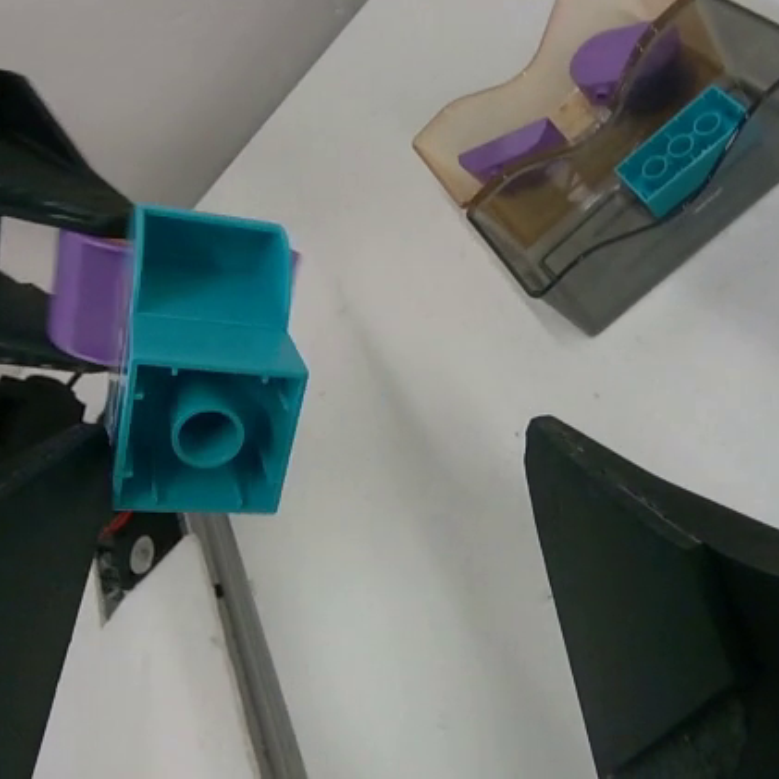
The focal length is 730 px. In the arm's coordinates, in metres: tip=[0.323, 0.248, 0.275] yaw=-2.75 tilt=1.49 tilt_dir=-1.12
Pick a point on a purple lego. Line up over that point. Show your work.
Purple lego: pixel (485, 160)
Where the gripper would land: (318, 434)
Error right in the picture ≈ -0.034 m, after correcting for the viewing angle (in raw pixels, the point is right of the landing spot)
Error up in the picture ≈ 0.277 m
Picture right, in the arm's axes = (cos(yaw), sin(yaw)) = (cos(-2.75), sin(-2.75)) = (-0.924, -0.382)
Picture up, in the arm's axes = (-sin(yaw), cos(yaw)) = (0.382, -0.924)
Move = error right · picture right + error up · picture up = -0.034 · (-0.924, -0.382) + 0.277 · (0.382, -0.924) = (0.137, -0.243) m
Goal = tip + move = (0.323, 0.248) + (0.137, -0.243) = (0.460, 0.005) m
Distance to move = √(0.137² + (-0.243)²) = 0.279 m
Lined up to begin with (within 0.02 m)? 0.279 ≥ 0.02, so no
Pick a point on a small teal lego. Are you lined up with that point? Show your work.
Small teal lego: pixel (676, 160)
Where the gripper would land: (318, 434)
Error right in the picture ≈ 0.064 m
Error up in the picture ≈ 0.219 m
Picture right, in the arm's axes = (cos(yaw), sin(yaw)) = (cos(-2.75), sin(-2.75)) = (-0.924, -0.382)
Picture up, in the arm's axes = (-sin(yaw), cos(yaw)) = (0.382, -0.924)
Move = error right · picture right + error up · picture up = 0.064 · (-0.924, -0.382) + 0.219 · (0.382, -0.924) = (0.025, -0.227) m
Goal = tip + move = (0.323, 0.248) + (0.025, -0.227) = (0.348, 0.021) m
Distance to move = √(0.025² + (-0.227)²) = 0.228 m
Lined up (within 0.02 m)? 0.228 ≥ 0.02, so no
